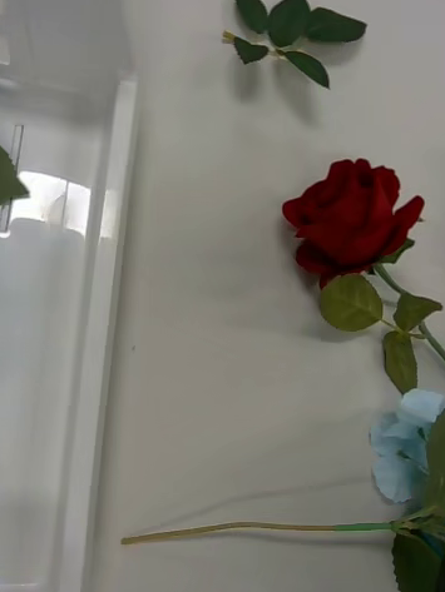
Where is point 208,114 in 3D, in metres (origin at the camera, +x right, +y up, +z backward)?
(-0.011, 0.140, -0.386)

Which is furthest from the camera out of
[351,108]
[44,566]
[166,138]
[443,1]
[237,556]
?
[443,1]

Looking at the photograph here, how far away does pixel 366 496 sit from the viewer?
36.0 cm

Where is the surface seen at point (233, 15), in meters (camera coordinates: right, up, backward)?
(0.009, 0.229, -0.413)

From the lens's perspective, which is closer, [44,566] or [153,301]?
[44,566]

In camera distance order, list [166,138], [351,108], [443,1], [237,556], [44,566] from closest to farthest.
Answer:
[44,566] → [237,556] → [166,138] → [351,108] → [443,1]

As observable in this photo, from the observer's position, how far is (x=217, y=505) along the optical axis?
1.066 ft

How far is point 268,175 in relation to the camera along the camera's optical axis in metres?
0.392

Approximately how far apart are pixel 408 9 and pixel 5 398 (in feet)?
1.602

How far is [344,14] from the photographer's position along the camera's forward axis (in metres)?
0.451

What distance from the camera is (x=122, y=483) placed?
30.9 cm

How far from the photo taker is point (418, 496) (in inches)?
14.67

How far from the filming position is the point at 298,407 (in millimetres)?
358

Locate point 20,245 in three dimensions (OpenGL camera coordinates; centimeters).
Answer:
(-12.8, 3.2, -31.3)

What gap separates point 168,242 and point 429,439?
228mm

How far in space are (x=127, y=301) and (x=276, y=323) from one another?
4.36 inches

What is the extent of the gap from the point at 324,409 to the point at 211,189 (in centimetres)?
18.6

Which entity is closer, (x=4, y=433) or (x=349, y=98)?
(x=4, y=433)

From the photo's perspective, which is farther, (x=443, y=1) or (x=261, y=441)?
(x=443, y=1)

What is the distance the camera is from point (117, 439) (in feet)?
1.031

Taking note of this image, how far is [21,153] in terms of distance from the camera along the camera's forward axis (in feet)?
1.065

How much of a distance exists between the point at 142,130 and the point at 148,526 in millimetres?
277

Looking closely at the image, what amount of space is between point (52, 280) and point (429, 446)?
0.275 metres
